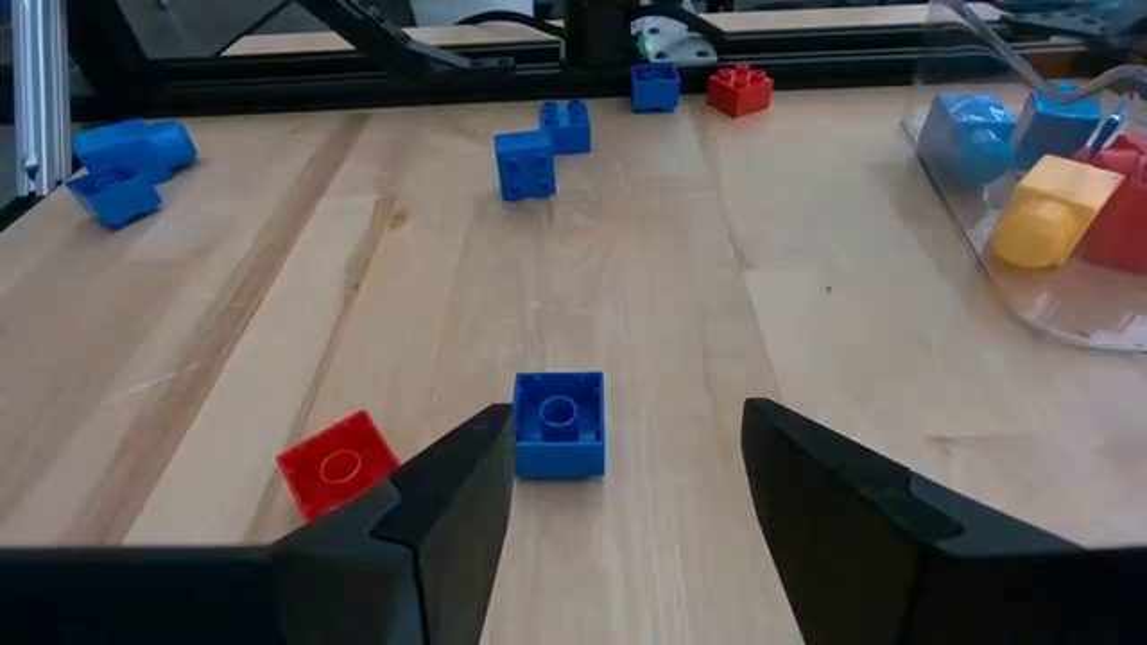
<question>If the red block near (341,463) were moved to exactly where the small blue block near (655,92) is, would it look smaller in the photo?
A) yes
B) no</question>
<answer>A</answer>
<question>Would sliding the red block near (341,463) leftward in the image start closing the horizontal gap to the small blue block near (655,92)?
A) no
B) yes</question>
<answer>A</answer>
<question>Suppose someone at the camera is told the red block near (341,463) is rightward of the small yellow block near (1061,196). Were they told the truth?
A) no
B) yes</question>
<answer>A</answer>
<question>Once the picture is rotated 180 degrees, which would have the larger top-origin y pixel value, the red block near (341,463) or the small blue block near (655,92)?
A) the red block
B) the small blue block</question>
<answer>B</answer>
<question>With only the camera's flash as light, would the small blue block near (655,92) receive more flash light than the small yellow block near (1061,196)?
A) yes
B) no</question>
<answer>B</answer>
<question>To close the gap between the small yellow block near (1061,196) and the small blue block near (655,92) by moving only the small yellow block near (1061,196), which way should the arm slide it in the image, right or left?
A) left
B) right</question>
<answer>A</answer>
